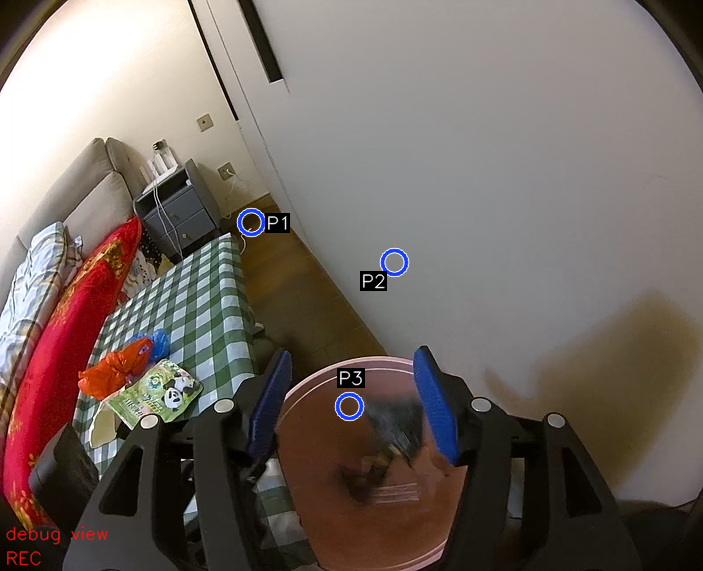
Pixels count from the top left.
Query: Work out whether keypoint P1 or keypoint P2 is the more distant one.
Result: keypoint P1
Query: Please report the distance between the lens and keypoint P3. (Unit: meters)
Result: 0.340
